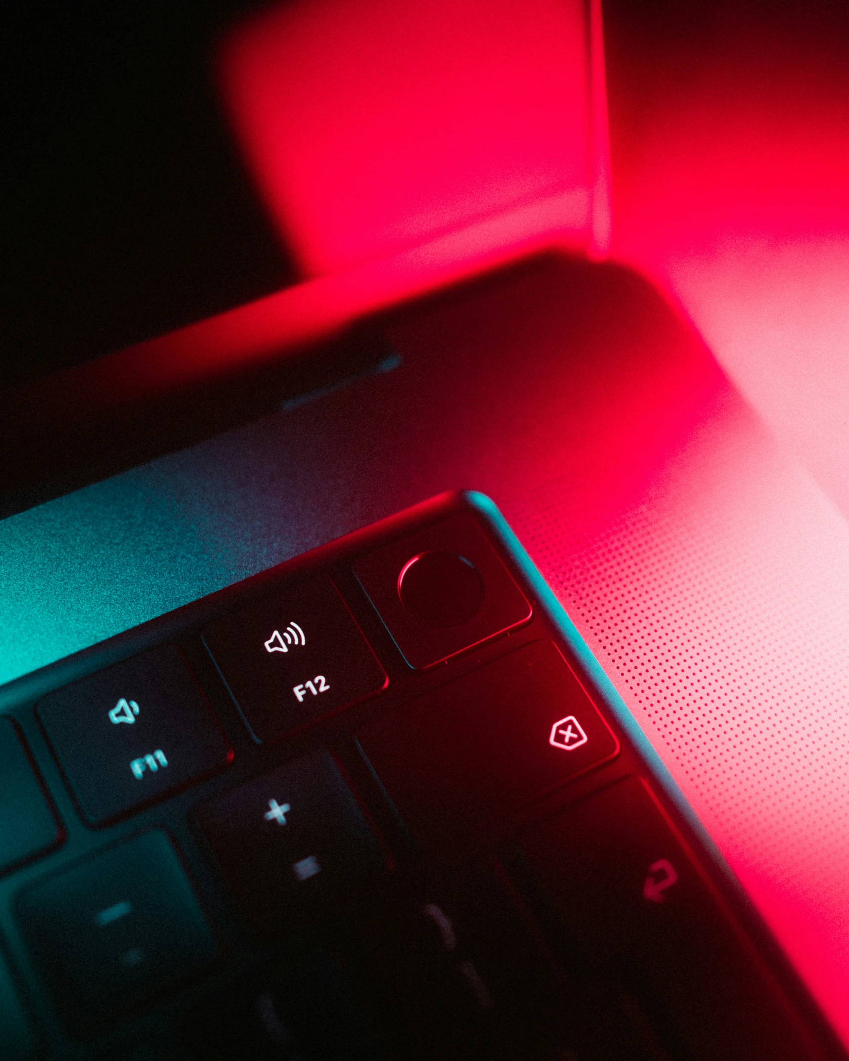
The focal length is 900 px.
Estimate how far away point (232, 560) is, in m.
0.111
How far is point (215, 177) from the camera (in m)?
0.107
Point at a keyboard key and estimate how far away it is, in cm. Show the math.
Location: (485, 745)
Edge pixels: (389, 794), (587, 696)
Size in the image = √((587 − 389)² + (794 − 696)²) = 221 px
Physical size ≈ 2.5 cm
Distance from the camera = focal length × physical size ÷ size in the image = 900 × 2.5 ÷ 221 = 10.2 cm
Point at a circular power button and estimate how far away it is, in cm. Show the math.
Location: (440, 588)
Edge pixels: (398, 576), (482, 599)
Size in the image = √((482 − 398)² + (599 − 576)²) = 87 px
Physical size ≈ 1.0 cm
Distance from the camera = focal length × physical size ÷ size in the image = 900 × 1.0 ÷ 87 = 10.3 cm
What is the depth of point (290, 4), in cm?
9.8
